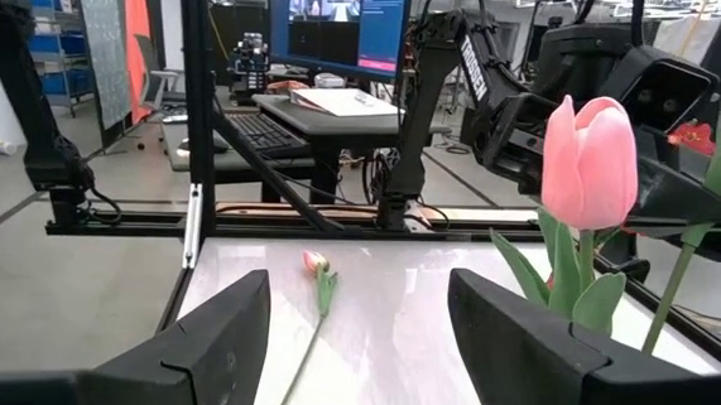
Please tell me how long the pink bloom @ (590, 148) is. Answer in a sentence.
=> The actual length of the pink bloom @ (590, 148) is close to 0.045 m.
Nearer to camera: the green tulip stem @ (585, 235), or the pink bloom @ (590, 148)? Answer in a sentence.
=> Of the green tulip stem @ (585, 235) and the pink bloom @ (590, 148), nearest the camera position is the pink bloom.
